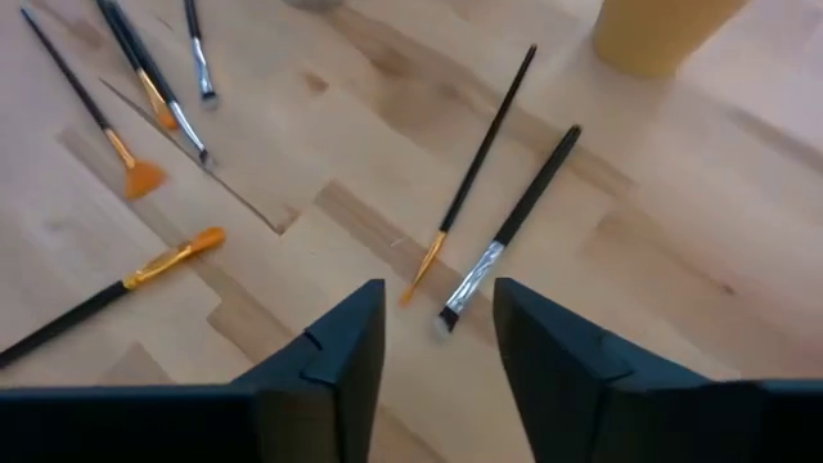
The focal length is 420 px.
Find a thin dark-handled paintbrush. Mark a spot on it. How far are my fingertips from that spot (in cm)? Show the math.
Where the fingertips would meet: pixel (450, 299), depth ≈ 10.9 cm
Thin dark-handled paintbrush: pixel (450, 315), depth ≈ 20.8 cm
Forward = object depth - fingertip depth = 20.8 - 10.9 = 9.9 cm
Right of the fingertips ≈ 1.0 cm
Down from the fingertips ≈ 2.5 cm
Distance = sqrt(forward^2 + right^2 + down^2) = sqrt(9.9^2 + 1.0^2 + 2.5^2) = 10.3 cm
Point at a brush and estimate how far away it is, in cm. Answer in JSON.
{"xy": [201, 64], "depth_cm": 26.2}
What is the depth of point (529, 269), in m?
0.22
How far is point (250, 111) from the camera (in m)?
0.25
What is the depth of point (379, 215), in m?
0.23
